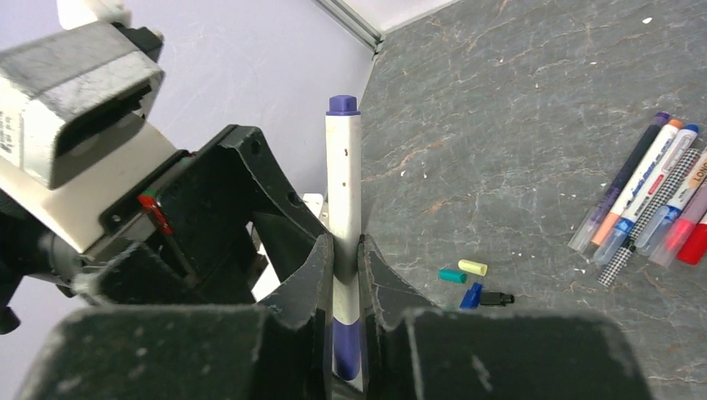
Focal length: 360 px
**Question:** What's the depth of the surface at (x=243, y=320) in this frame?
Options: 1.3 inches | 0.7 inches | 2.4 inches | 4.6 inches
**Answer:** 1.3 inches

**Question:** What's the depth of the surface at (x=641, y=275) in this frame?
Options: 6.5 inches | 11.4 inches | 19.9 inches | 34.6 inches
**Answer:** 11.4 inches

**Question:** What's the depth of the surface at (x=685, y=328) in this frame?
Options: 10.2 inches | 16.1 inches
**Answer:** 10.2 inches

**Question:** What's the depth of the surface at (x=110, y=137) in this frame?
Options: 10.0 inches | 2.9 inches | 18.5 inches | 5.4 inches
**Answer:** 5.4 inches

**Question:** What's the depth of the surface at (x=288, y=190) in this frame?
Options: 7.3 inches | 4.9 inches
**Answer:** 7.3 inches

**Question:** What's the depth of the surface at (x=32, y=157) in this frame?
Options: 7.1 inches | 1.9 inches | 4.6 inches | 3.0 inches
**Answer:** 4.6 inches

